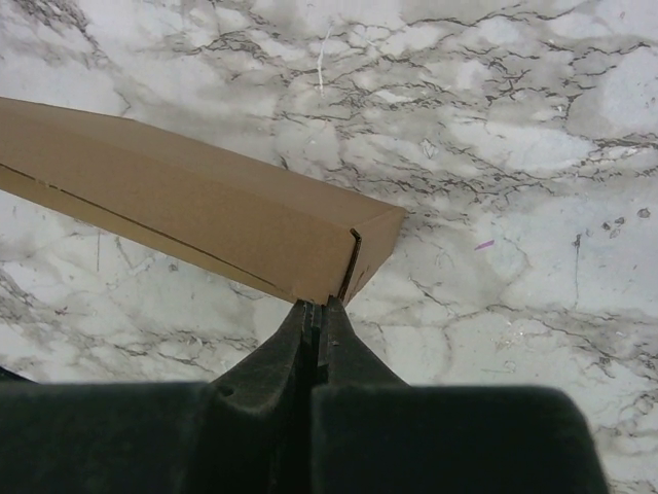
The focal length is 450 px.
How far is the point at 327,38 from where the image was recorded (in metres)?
0.266

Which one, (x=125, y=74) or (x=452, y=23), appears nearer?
(x=452, y=23)

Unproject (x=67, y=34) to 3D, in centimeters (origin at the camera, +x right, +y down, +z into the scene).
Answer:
(-18.4, -14.9, 31.5)

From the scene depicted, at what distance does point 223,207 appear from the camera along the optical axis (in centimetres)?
15.6

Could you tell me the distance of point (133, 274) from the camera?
13.26 inches

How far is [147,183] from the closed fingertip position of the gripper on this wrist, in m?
0.077

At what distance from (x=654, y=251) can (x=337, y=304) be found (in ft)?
0.670

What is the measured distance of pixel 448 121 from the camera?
25.5 centimetres

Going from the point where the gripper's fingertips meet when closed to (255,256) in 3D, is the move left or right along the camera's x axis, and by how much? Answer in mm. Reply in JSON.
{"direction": "left", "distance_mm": 23}

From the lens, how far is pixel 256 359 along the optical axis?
0.091 m

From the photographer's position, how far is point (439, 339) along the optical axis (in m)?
0.279

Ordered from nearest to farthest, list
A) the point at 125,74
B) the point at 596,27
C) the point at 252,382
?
the point at 252,382 → the point at 596,27 → the point at 125,74

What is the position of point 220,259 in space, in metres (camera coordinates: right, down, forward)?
(-0.037, 0.004, 0.152)

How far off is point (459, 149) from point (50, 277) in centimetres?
32.6

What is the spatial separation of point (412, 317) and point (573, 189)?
118 millimetres

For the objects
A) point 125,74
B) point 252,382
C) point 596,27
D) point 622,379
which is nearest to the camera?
point 252,382

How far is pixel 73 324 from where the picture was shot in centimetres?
36.3

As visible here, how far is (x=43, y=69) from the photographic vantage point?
326 millimetres

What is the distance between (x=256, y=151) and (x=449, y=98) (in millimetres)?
124

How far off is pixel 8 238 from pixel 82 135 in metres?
0.257

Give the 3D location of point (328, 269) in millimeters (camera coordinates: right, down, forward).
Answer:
(0, 7, 147)

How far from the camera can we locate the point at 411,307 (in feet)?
0.921

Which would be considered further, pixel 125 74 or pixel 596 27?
pixel 125 74

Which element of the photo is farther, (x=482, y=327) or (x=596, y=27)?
(x=482, y=327)

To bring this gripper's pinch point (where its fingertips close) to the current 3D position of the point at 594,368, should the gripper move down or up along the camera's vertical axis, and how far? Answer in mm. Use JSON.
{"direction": "down", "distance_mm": 52}

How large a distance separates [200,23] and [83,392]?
0.302 meters

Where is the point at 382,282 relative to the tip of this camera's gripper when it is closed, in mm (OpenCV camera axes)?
(36, 3, 134)
